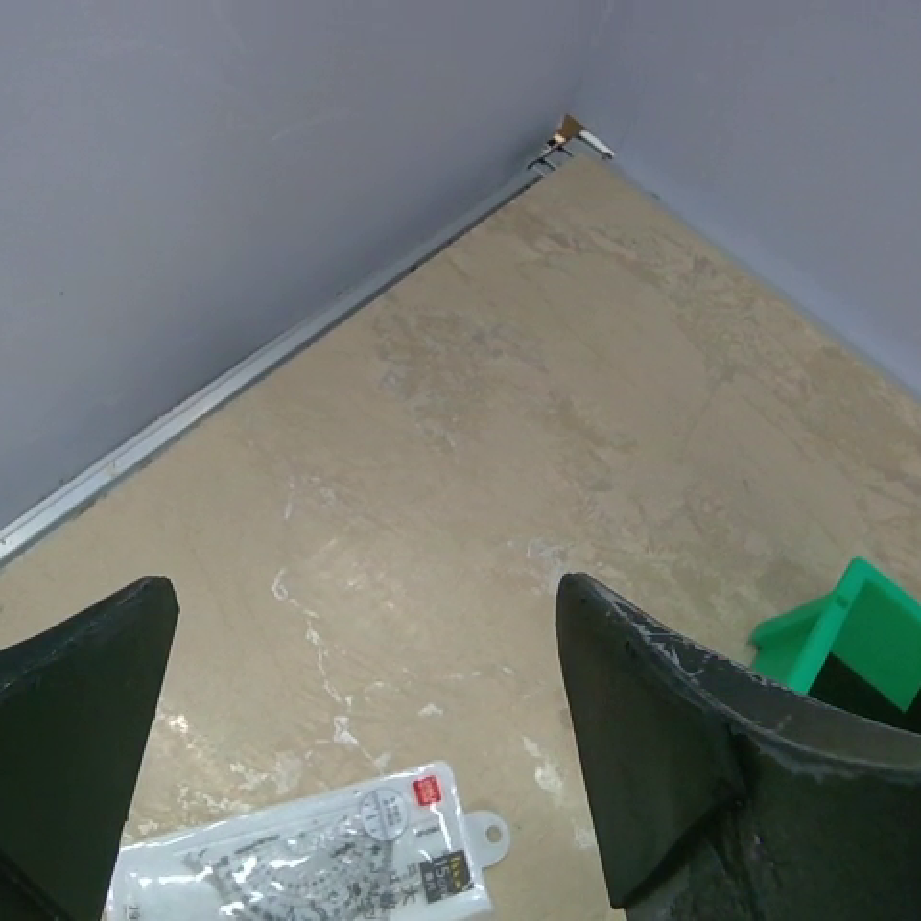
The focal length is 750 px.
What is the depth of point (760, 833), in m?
0.067
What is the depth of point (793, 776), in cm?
6.2
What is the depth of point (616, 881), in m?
0.109
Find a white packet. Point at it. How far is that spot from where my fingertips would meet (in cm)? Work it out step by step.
Where the fingertips would meet: at (363, 593), depth ≈ 14.8 cm
White packet: at (384, 849), depth ≈ 36.7 cm
Ahead = object depth − fingertip depth = 36.7 − 14.8 = 21.9 cm
Right of the fingertips ≈ -0.2 cm
Down from the fingertips ≈ 16.4 cm
Straight-line distance = √(ahead² + right² + down²) = √(21.9² + (-0.2)² + 16.4²) = 27.4 cm
